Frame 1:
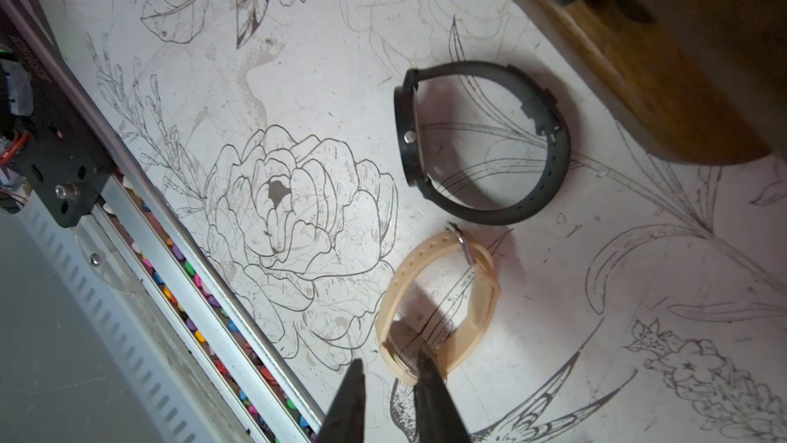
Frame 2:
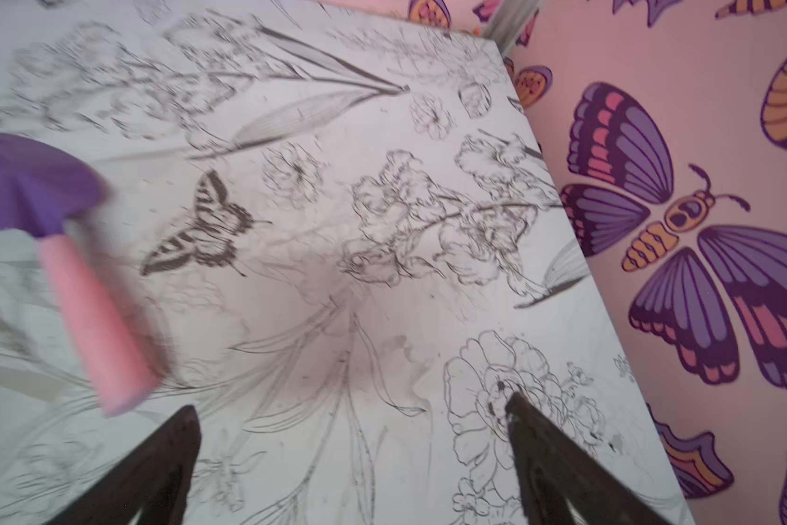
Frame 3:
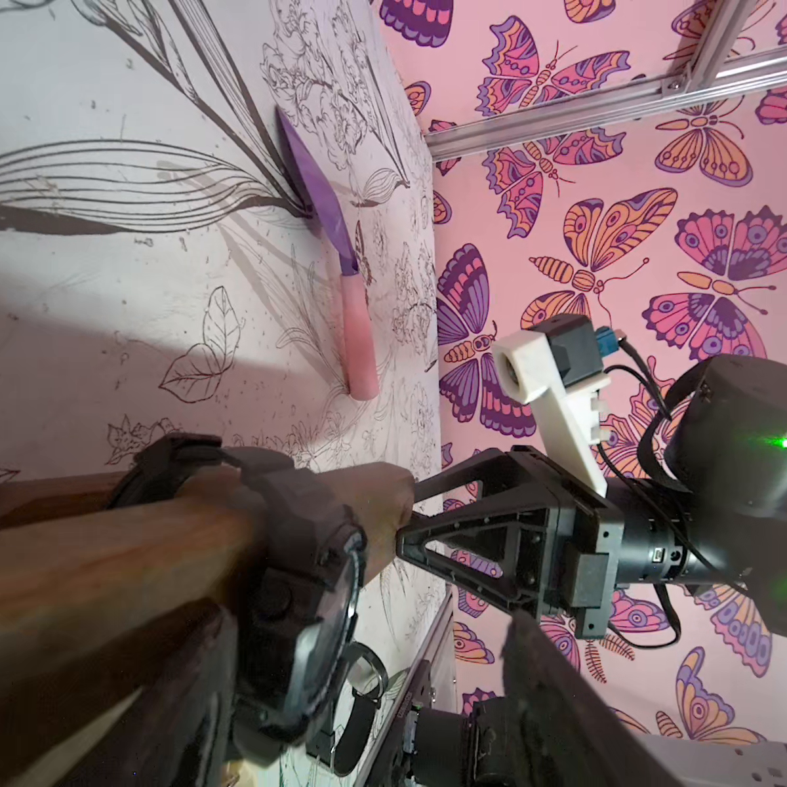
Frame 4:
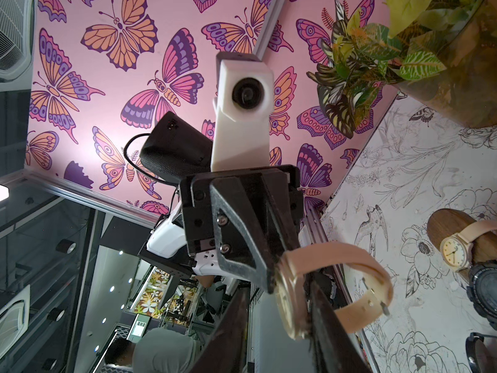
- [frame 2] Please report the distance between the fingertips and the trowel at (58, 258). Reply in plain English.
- Straight-line range from the fingertips to the trowel at (58, 258): 195 mm.
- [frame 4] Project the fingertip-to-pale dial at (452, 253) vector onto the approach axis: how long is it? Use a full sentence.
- The remaining forward travel before the fingers are even with the pale dial at (452, 253) is 114 mm.
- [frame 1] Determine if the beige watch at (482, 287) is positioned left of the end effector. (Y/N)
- N.
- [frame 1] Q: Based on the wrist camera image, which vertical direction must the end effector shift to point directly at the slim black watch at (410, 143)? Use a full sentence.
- To line up on the slim black watch at (410, 143), the camera view shows the gripper should go up.
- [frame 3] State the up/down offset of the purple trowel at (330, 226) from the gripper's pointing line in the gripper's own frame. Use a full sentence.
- Measured in the wrist cam image, the purple trowel at (330, 226)'s vertical distance from the end effector's aim line is 43 mm up.
